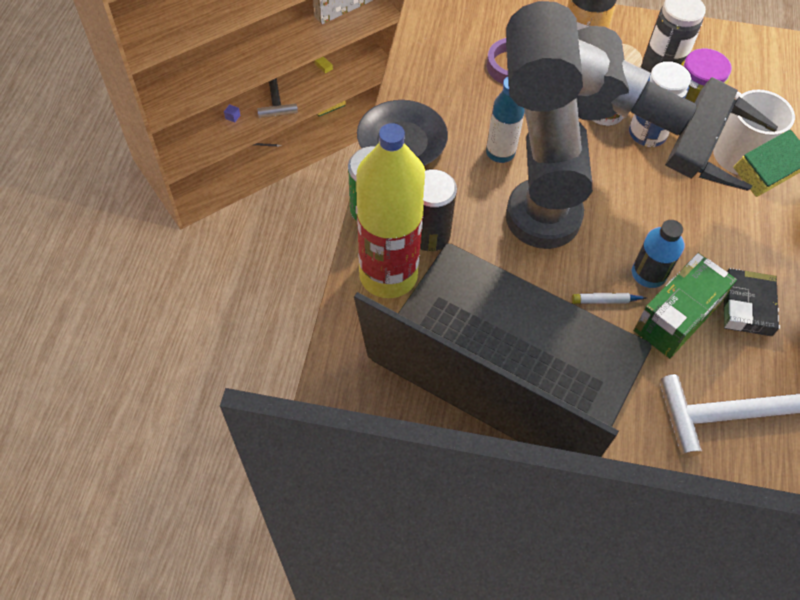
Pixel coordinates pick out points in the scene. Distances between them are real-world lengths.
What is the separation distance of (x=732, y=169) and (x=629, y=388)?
0.456m

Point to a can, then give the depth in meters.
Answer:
(437, 210), 1.208 meters

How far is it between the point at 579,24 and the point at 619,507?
2.787 feet

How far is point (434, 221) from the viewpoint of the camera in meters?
1.230

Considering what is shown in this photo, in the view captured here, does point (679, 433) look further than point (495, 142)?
No

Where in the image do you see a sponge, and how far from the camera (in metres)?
[770,163], 1.175 metres

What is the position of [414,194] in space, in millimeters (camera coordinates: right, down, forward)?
(18, -132, 1064)

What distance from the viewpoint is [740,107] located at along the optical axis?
1214 millimetres

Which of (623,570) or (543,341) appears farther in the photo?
(543,341)

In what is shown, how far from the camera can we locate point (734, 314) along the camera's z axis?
4.031 ft

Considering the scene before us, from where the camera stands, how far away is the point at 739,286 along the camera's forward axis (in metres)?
1.253

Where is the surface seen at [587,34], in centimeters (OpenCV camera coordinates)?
(26.5, -37.6, 120.5)

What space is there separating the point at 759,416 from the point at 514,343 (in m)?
0.346

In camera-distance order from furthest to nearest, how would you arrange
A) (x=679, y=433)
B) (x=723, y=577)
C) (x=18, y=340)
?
1. (x=18, y=340)
2. (x=679, y=433)
3. (x=723, y=577)

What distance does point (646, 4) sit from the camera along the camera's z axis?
2995 mm

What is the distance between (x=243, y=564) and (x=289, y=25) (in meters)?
1.401

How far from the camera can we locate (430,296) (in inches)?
49.12

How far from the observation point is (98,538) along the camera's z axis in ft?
6.571

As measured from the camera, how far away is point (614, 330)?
1226 mm
